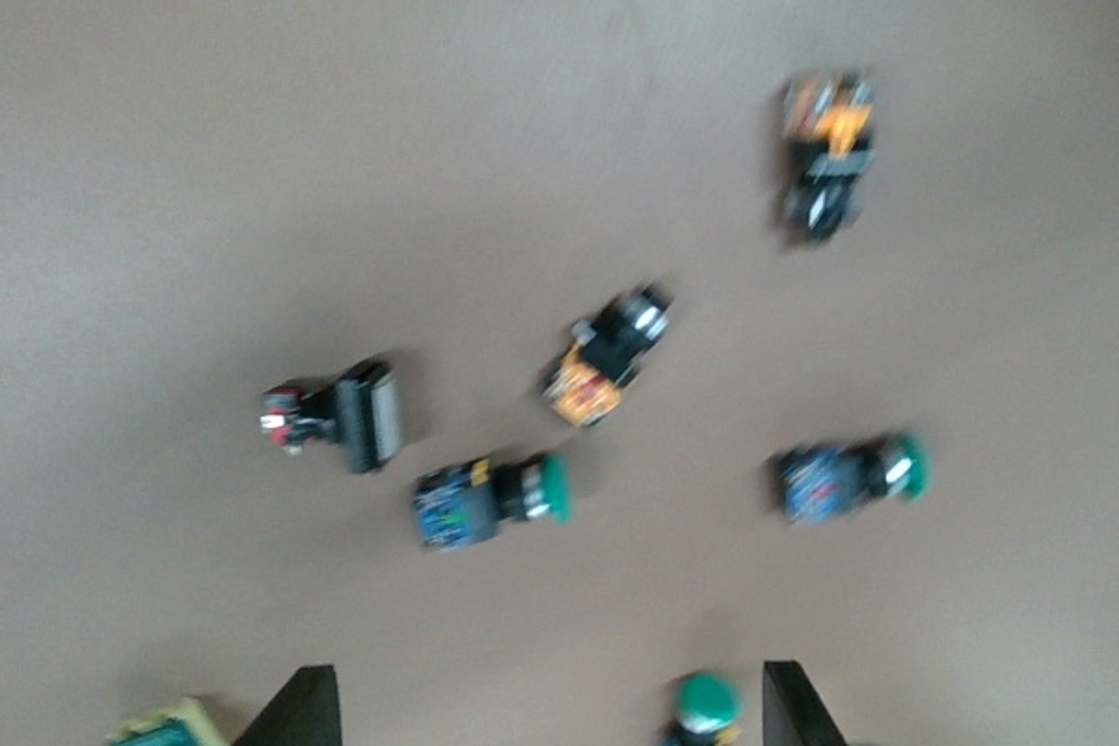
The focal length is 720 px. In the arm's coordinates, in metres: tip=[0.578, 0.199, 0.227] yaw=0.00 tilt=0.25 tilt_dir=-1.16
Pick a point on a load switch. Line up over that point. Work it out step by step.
Load switch: pixel (159, 743)
Where the gripper would land: (530, 378)
Error right in the picture ~ -0.214 m
Error up in the picture ~ -0.195 m
Picture right, in the arm's axes = (cos(yaw), sin(yaw)) = (cos(0.00), sin(0.00)) = (1.000, 0.000)
Picture up, in the arm's axes = (-sin(yaw), cos(yaw)) = (0.000, 1.000)
Move = error right * picture right + error up * picture up = -0.214 * (1.000, 0.000) + (-0.195) * (0.000, 1.000) = (-0.214, -0.195) m
New position = tip + move = (0.578, 0.199) + (-0.214, -0.195) = (0.364, 0.004) m
Length of the move = sqrt((-0.214)**2 + (-0.195)**2) = 0.290 m
Lined up to begin with (within 0.02 m)? 0.290 >= 0.02, so no
